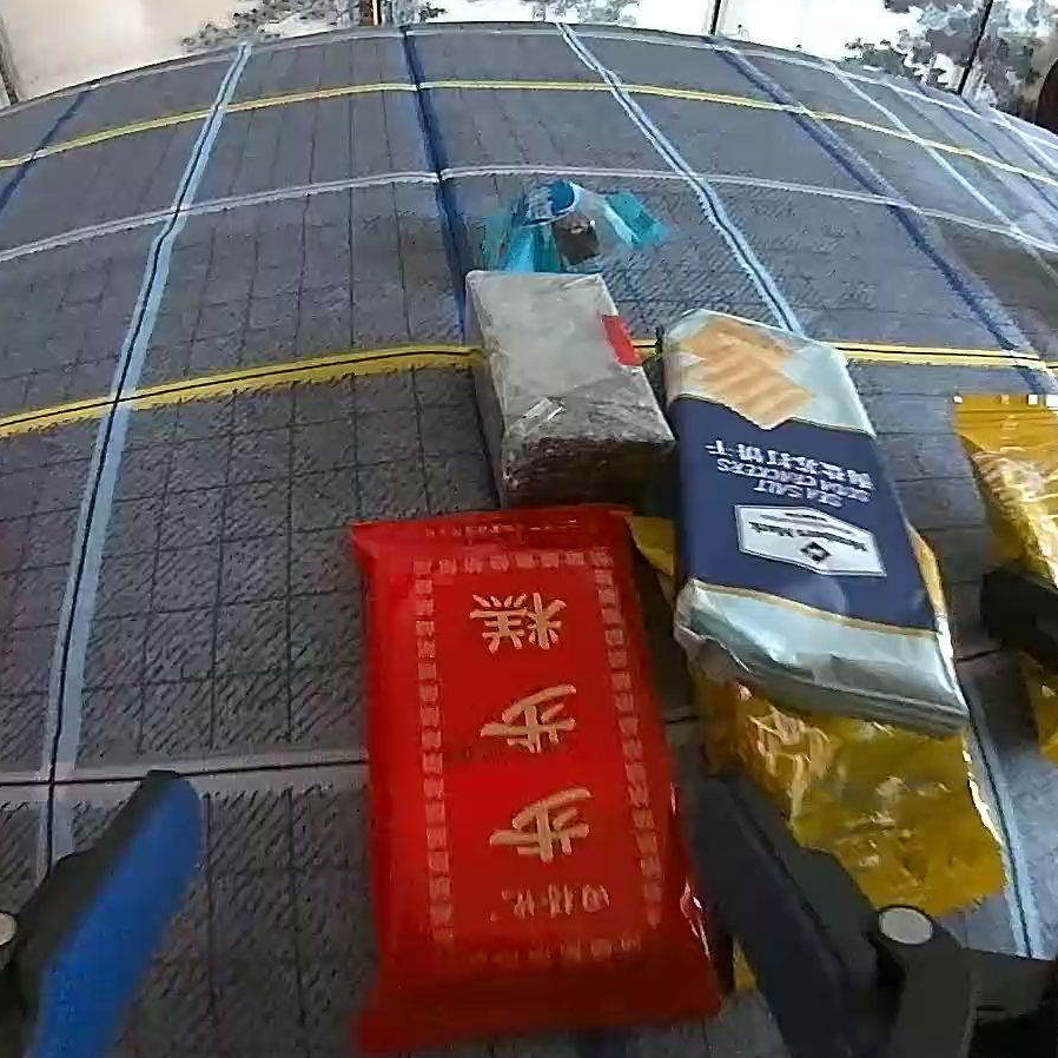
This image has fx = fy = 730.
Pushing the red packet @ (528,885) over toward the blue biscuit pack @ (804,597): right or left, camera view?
right
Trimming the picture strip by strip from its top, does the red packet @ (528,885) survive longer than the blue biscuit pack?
yes
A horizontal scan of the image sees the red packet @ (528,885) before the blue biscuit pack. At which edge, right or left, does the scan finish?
right
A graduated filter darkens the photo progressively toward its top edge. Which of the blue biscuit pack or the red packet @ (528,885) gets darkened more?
the blue biscuit pack
